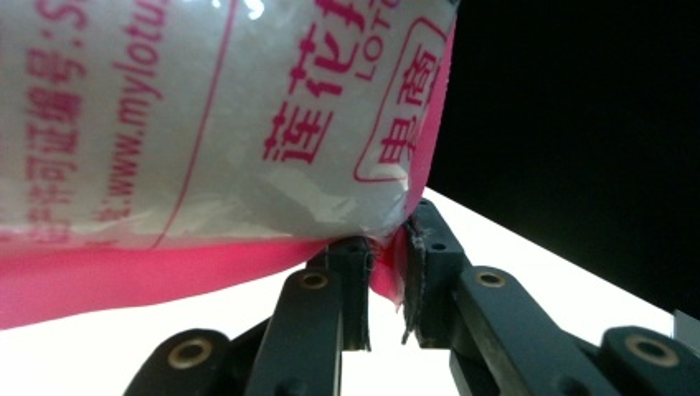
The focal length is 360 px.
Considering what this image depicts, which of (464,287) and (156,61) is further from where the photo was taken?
(464,287)

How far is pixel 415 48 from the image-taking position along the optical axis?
66 millimetres

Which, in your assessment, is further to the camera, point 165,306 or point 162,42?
point 165,306

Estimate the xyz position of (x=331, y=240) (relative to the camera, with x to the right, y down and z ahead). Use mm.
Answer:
(-4, 10, 84)

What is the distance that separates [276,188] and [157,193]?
0.066ft

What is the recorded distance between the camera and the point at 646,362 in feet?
0.171

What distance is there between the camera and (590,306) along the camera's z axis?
0.240 meters

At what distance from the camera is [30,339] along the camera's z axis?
14.3cm

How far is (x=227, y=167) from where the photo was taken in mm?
60

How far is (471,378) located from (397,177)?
4.2 centimetres

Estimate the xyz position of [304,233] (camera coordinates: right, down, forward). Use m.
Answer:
(-0.010, 0.008, 0.078)

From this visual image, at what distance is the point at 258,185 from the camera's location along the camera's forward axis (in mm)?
65

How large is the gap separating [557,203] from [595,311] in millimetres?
112

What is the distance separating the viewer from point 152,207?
2.72 inches

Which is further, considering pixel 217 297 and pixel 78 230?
pixel 217 297

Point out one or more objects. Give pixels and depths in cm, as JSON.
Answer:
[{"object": "bag", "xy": [207, 124], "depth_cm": 5.4}]

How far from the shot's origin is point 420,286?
7.7 cm

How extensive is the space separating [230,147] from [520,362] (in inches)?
2.14
